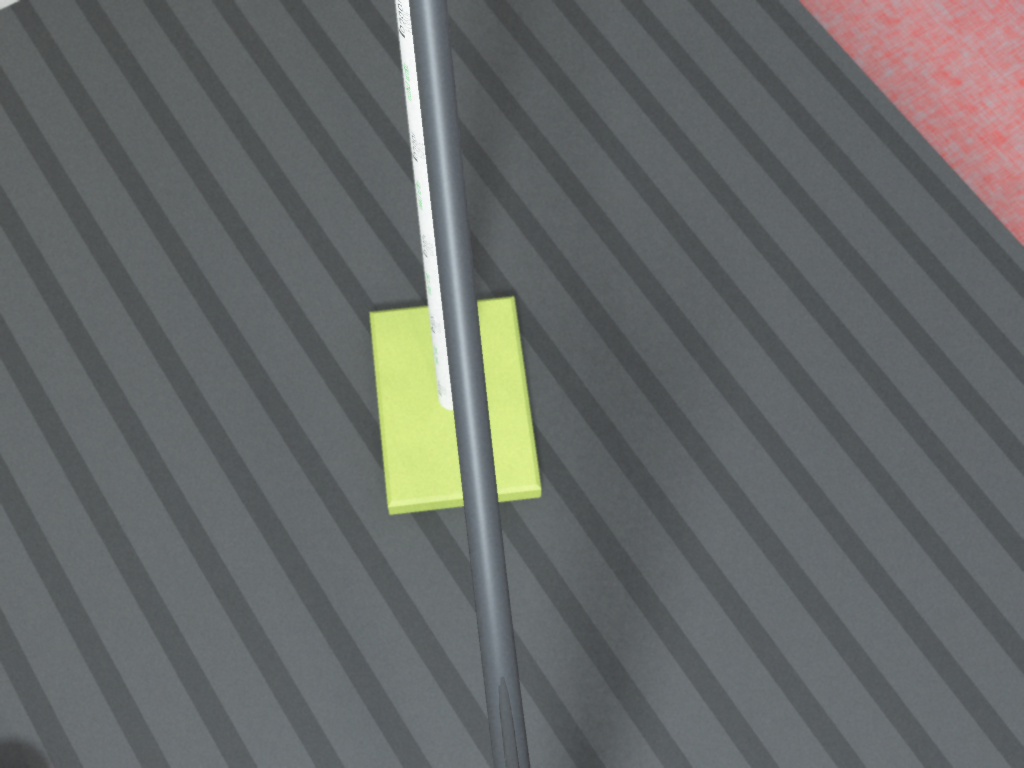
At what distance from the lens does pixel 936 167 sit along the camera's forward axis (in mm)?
744

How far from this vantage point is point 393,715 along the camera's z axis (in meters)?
0.63

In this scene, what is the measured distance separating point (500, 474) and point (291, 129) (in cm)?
23.2

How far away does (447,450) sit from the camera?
26.03 inches

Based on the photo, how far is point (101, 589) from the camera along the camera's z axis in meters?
0.65

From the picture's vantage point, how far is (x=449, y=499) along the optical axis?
653mm

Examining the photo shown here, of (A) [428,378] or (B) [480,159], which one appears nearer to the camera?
(A) [428,378]

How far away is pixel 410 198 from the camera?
2.410ft

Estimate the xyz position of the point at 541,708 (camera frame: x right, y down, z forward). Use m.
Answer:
(0.013, 0.145, 0.627)

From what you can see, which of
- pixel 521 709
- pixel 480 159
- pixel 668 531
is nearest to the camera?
pixel 521 709

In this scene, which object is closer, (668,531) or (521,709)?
(521,709)

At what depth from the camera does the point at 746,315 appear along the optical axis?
2.322 feet

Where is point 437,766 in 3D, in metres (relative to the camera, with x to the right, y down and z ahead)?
(-0.033, 0.168, 0.617)

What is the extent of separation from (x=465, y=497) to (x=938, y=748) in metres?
0.37

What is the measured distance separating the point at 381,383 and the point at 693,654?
0.637 ft

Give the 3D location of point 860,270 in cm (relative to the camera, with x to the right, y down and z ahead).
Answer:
(17.9, -5.8, 71.8)

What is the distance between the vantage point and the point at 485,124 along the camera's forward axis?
2.472 ft

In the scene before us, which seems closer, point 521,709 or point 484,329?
point 521,709

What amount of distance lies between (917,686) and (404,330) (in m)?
0.29

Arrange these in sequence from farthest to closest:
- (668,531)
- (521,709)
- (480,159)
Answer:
(480,159)
(668,531)
(521,709)

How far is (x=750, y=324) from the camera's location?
0.71m

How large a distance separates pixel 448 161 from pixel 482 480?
0.08 metres

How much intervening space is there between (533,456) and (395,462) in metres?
0.07
